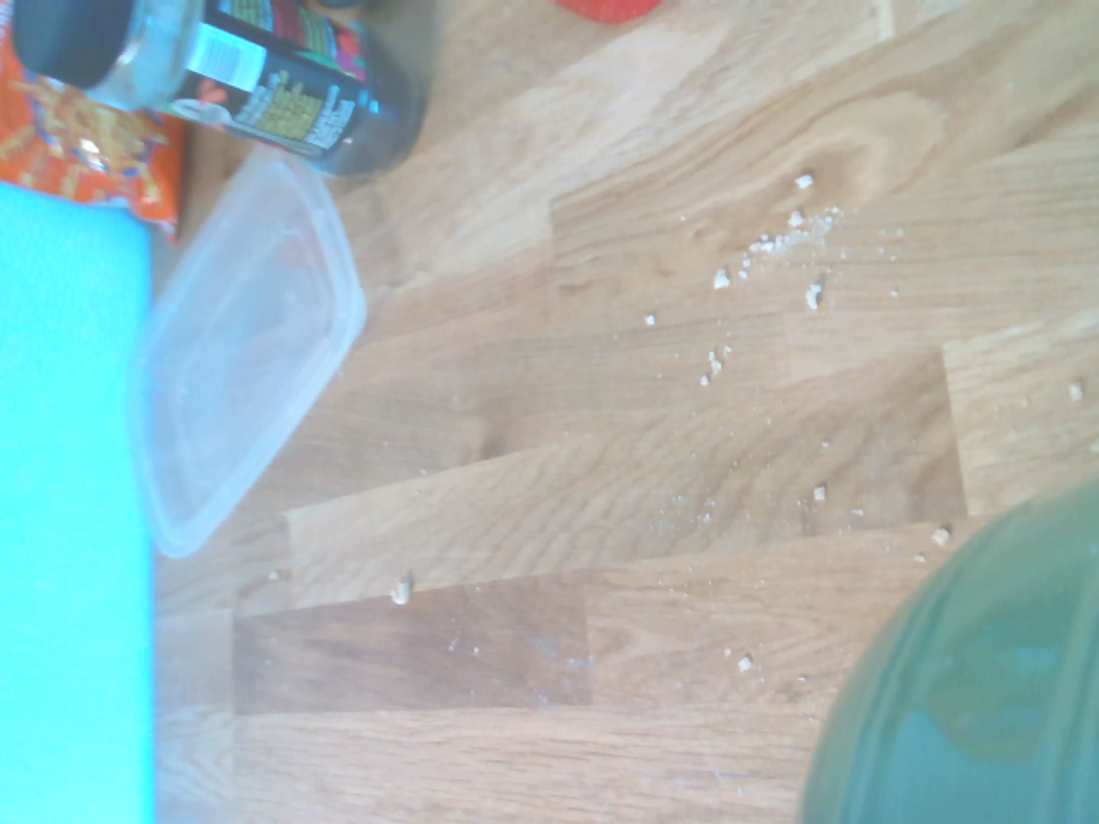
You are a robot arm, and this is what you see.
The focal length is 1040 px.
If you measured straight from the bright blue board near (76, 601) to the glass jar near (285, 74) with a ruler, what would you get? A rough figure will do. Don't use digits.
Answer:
Three hundred forty-two millimetres
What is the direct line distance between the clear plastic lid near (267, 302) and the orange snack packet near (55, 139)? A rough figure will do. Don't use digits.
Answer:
One hundred sixty-nine millimetres
